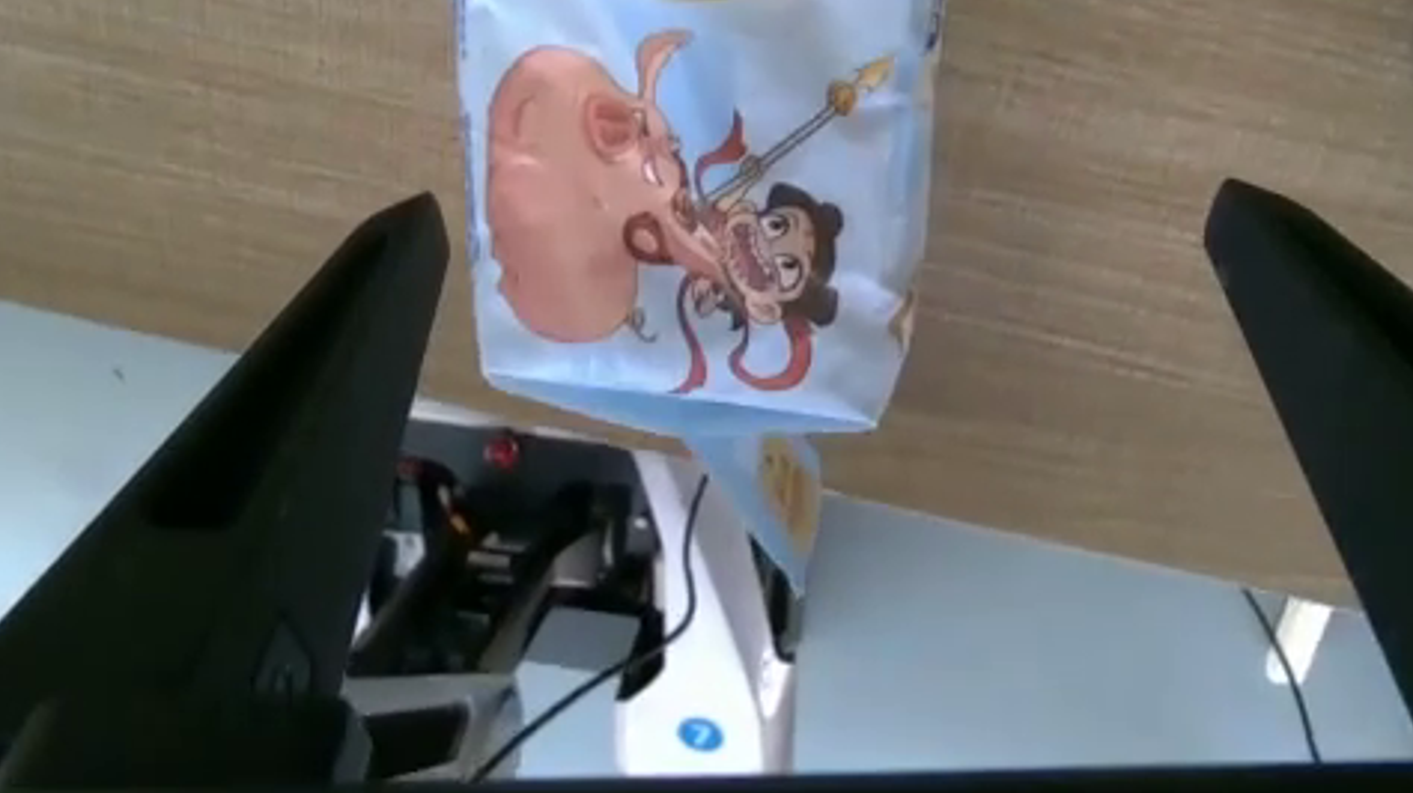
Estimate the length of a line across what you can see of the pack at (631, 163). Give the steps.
Physical size ≈ 7.2 cm
Endpoints: (466, 163), (931, 163)
Size in the image = 931 - 466 = 465 px
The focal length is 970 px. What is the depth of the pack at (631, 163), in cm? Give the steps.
Depth = focal length × physical size / size in the image = 970 × 7.2 / 465 = 15.0 cm
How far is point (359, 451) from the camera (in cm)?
9.3
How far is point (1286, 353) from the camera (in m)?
0.105
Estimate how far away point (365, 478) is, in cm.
9.4
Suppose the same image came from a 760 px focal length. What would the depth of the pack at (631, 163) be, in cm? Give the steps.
Depth = focal length × physical size / size in the image = 760 × 7.2 / 465 = 11.8 cm
